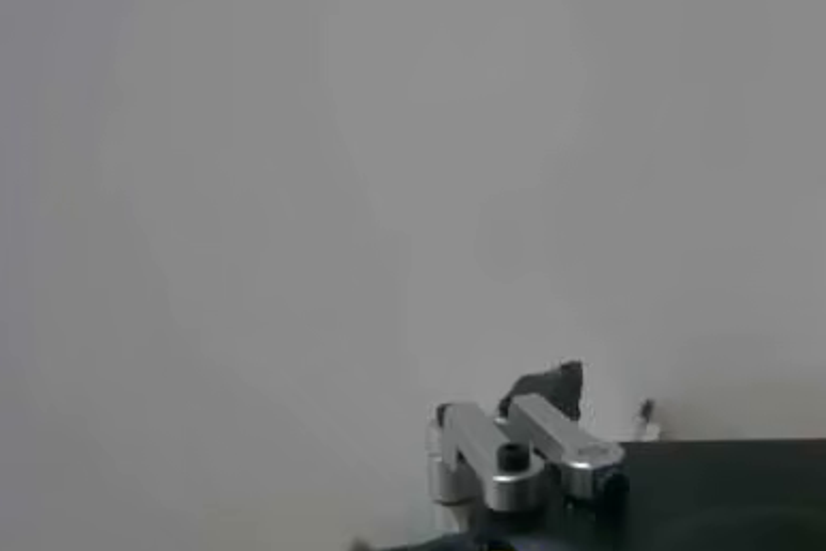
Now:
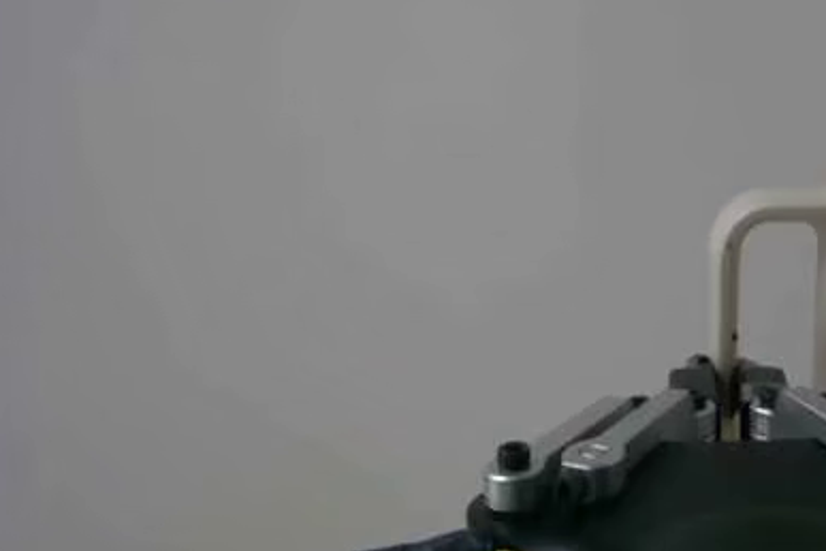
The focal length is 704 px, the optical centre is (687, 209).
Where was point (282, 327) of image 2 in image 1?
[269, 71]
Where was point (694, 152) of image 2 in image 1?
[642, 9]
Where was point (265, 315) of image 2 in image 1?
[259, 56]
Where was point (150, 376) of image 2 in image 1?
[150, 85]
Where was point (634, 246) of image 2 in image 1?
[574, 78]
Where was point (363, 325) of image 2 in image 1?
[335, 87]
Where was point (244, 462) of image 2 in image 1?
[202, 183]
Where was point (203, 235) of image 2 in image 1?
out of view
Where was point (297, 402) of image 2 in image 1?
[261, 141]
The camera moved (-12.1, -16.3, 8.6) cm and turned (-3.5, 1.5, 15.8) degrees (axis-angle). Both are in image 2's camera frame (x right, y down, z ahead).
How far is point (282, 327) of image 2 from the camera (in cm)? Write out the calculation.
Match in image 1: (269, 71)
Lens distortion: small
Corrected for the turn = (269, 71) rotated by (3.5, -1.5, -15.8) degrees = (211, 149)
Parallax in y = 149 - 327 = -178 px
Pixels from centre = 149 - 209 = -60 px
Depth = (focal length × move down - pixels from centre × move ahead) / parallax = (704 × (-16.3) - (-60) × 8.6) / (-178) = (-11475.2 - (-516)) / (-178) = -10959.2 / (-178) = 61.6 cm
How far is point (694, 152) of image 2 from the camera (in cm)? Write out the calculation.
Match in image 1: (642, 9)
Lens distortion: small
Corrected for the turn = (642, 9) rotated by (3.5, -1.5, -15.8) degrees = (563, -16)
Parallax in y = -16 - 152 = -168 px
Pixels from centre = -16 - 209 = -225 px
Depth = (focal length × move down - pixels from centre × move ahead) / parallax = (704 × (-16.3) - (-225) × 8.6) / (-168) = (-11475.2 - (-1935)) / (-168) = -9540.2 / (-168) = 56.8 cm
